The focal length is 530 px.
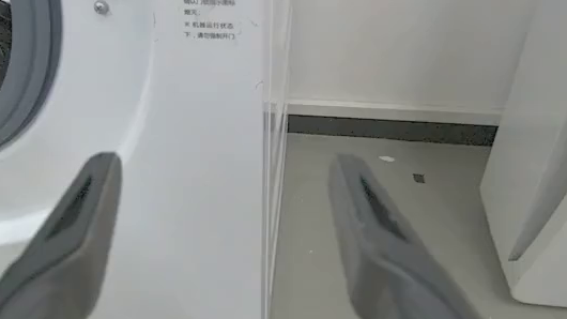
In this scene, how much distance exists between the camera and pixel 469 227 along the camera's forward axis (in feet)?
2.671

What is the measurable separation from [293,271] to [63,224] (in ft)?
2.195

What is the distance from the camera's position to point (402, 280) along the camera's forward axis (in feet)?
0.280

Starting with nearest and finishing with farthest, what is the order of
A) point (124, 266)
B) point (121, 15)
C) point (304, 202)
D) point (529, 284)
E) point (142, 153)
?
point (121, 15), point (142, 153), point (124, 266), point (529, 284), point (304, 202)

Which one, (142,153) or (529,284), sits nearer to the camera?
(142,153)

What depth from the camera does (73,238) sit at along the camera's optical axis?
0.272ft

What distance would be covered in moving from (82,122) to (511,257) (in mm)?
560

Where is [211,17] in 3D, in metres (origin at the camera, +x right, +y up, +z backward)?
(-0.041, 0.080, -0.291)

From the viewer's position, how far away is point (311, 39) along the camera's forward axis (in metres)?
0.863

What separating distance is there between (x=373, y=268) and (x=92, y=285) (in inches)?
1.83

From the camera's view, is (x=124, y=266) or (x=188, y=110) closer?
(x=188, y=110)

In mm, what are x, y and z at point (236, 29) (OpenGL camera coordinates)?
(-26, 74, -295)

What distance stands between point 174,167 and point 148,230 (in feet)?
0.240

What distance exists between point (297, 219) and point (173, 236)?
423 mm

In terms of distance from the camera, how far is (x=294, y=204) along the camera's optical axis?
836 mm

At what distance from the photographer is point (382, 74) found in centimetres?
89.4

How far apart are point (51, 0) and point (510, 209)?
0.604m

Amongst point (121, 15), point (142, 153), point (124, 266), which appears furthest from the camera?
point (124, 266)

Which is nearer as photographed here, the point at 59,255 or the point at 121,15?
the point at 59,255

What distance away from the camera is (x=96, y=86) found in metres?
0.349

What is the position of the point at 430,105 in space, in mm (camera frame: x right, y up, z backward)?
(246, 93, -923)

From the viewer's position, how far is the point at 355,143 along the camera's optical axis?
956mm

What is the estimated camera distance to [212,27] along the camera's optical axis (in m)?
0.295
